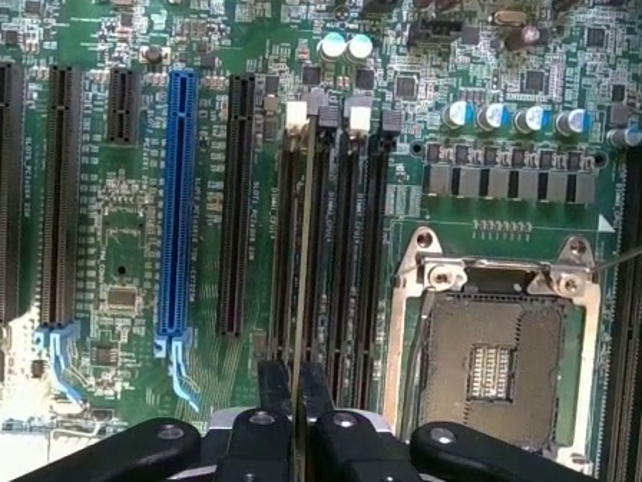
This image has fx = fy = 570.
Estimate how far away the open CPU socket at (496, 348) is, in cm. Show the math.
Actual size ≈ 7.6 cm
Endpoints: (388, 342), (594, 355)
Size in the image = √((594 − 388)² + (355 − 342)²) = 206 px
Depth = focal length × actual size ÷ size in the image = 570 × 7.6 ÷ 206 = 21.0 cm
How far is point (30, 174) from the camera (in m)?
0.20
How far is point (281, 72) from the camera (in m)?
0.20
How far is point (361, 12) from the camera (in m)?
0.20
